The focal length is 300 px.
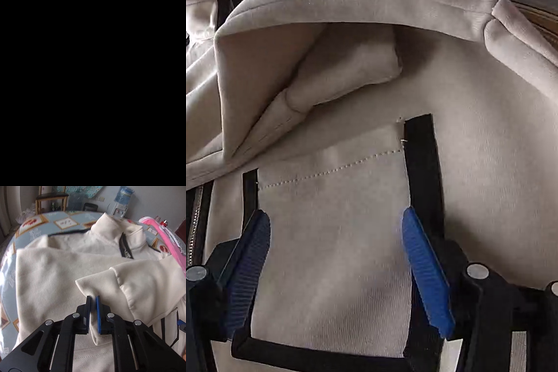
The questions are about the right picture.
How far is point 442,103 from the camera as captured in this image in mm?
139

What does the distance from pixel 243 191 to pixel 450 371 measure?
0.163 meters

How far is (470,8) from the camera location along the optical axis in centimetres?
10.4

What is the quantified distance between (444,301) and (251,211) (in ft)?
0.461

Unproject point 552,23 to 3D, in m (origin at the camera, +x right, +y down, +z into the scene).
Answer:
(0.092, -0.074, 0.112)

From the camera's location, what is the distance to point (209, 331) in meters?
0.065

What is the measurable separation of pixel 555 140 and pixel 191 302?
137 mm

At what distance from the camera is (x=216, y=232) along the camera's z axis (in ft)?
0.622

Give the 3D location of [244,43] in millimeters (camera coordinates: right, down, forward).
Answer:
(-64, -71, 130)

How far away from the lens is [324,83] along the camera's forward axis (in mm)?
156

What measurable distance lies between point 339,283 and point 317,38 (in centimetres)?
13.7

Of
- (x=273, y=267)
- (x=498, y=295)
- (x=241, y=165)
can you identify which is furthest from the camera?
(x=241, y=165)

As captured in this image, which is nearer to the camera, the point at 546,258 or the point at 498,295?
the point at 498,295

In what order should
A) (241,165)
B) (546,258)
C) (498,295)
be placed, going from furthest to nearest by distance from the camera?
(241,165)
(546,258)
(498,295)

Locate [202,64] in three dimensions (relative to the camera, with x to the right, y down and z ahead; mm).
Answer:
(-174, -121, 255)

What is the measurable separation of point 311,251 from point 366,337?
54 mm

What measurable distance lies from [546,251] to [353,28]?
15.0cm

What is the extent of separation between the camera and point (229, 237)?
0.182 meters

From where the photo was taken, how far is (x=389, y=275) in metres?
0.131

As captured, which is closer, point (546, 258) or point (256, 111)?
point (546, 258)

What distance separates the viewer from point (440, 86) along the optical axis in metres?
0.141

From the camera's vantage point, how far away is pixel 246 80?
0.146 m
